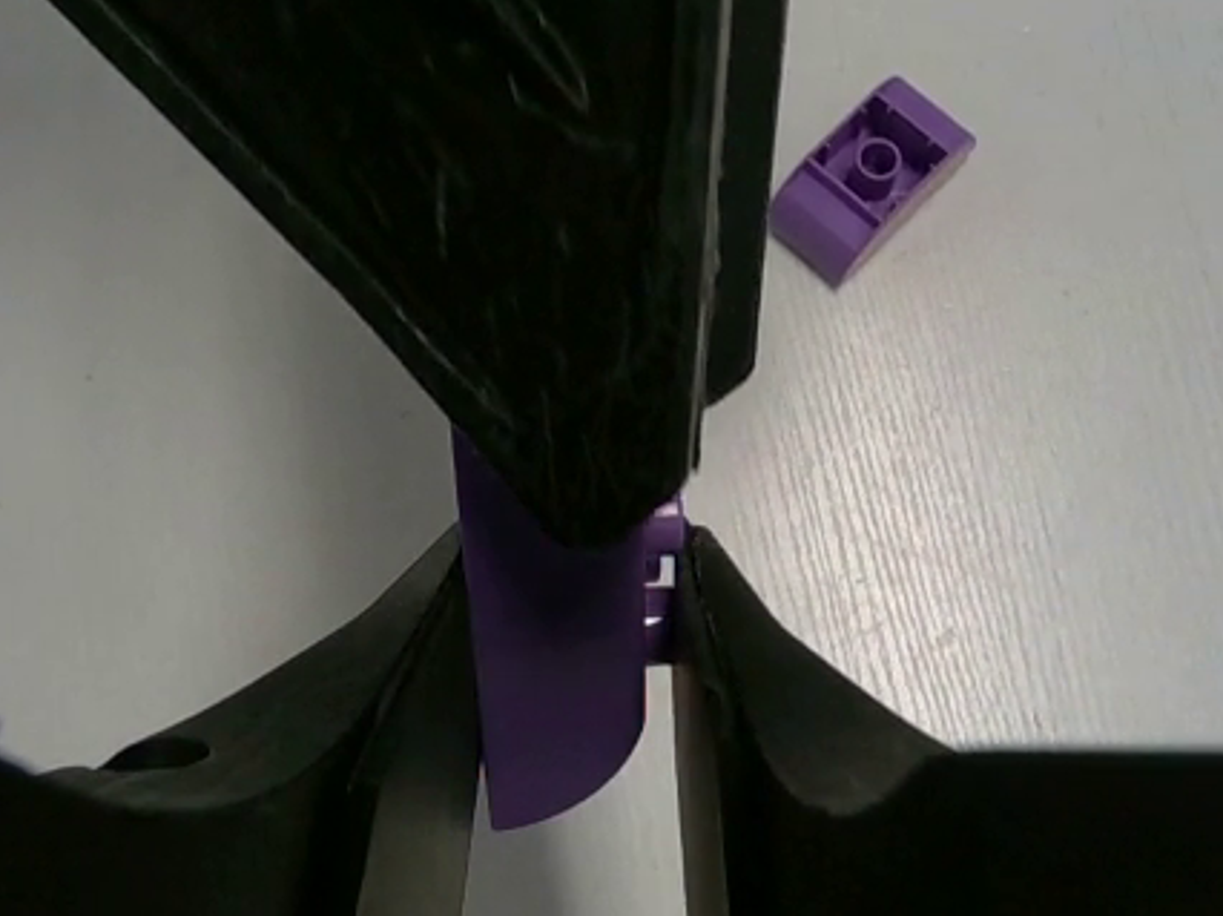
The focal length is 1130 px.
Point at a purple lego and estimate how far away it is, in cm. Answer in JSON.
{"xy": [897, 150], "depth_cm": 33.4}
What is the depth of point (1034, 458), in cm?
33.2
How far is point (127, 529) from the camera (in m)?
0.340
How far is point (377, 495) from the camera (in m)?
0.338
